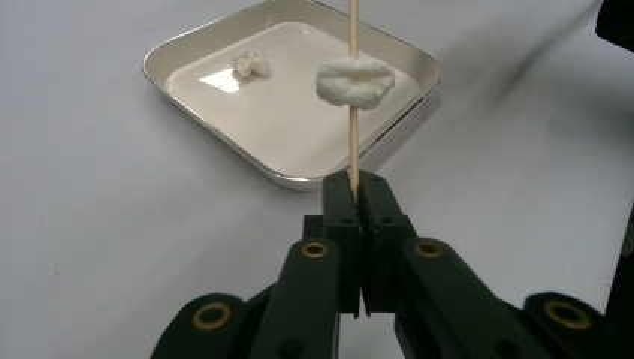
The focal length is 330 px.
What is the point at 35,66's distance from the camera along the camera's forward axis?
0.212m

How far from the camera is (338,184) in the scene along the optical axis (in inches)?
3.85

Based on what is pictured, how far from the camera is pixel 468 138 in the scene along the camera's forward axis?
0.203 m

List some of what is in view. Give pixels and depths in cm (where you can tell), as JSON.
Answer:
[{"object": "thin wooden skewer", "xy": [353, 141]}, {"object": "shallow white square tray", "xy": [389, 130], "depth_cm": 17.3}, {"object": "white marshmallow", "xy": [356, 81], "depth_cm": 9.9}]

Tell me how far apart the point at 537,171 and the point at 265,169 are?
0.159 m

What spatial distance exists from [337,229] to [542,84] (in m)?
0.254

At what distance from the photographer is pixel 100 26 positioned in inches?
9.75

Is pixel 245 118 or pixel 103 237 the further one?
pixel 245 118

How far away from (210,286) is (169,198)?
5.1cm

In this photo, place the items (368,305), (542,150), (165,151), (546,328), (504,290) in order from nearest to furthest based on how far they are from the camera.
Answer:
(546,328) < (368,305) < (504,290) < (165,151) < (542,150)

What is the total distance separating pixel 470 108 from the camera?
222 mm

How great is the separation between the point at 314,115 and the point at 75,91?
5.88 inches

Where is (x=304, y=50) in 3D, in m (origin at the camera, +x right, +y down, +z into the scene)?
(-0.010, -0.098, 0.246)

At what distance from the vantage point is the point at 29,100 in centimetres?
19.2

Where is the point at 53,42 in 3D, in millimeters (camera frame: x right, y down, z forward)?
(-188, -98, 229)

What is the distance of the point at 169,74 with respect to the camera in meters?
0.212

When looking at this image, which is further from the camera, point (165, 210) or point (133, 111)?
point (133, 111)

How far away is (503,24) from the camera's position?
306mm
